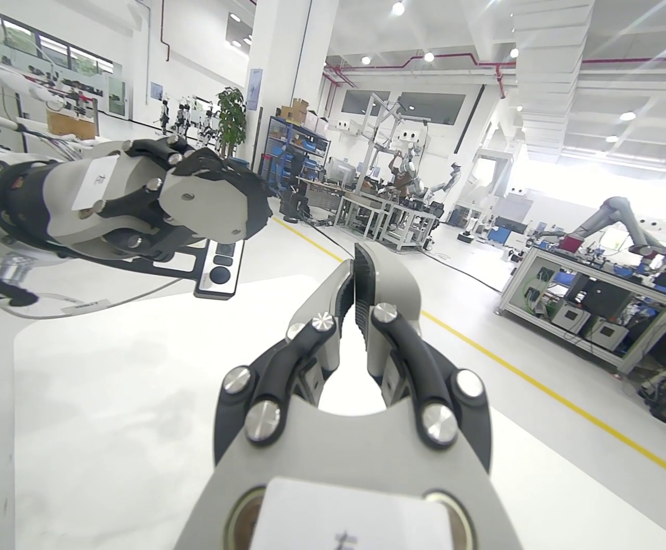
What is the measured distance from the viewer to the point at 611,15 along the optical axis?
11.036 ft

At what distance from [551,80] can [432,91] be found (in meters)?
2.691

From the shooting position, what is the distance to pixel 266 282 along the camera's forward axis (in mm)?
716

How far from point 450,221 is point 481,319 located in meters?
4.659

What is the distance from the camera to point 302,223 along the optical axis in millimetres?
4127

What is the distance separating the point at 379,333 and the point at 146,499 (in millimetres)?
355

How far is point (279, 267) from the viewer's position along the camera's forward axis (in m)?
2.331

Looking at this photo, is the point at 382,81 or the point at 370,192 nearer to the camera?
the point at 370,192

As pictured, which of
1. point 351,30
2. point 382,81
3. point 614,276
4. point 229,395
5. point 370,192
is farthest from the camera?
point 382,81

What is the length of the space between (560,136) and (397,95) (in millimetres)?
4064

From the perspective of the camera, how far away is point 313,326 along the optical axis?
8.3 cm

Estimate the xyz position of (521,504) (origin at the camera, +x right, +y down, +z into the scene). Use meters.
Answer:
(0.257, 0.376, 0.351)

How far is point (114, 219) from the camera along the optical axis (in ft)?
0.445

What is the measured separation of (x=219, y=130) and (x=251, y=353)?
611.8 centimetres

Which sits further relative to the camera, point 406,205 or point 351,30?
point 351,30

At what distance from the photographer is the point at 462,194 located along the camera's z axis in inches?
250.44

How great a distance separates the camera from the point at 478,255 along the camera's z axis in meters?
5.660

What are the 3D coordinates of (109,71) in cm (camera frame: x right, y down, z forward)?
(-491.1, -375.2, 464.0)

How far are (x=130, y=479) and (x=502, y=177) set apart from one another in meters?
7.517

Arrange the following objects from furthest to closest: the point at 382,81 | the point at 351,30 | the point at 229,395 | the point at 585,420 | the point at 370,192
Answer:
the point at 382,81
the point at 351,30
the point at 370,192
the point at 585,420
the point at 229,395

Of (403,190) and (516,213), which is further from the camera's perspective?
(516,213)

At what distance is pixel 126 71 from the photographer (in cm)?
480.9

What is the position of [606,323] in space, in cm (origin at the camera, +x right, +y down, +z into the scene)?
(263.4, 68.4, 240.7)
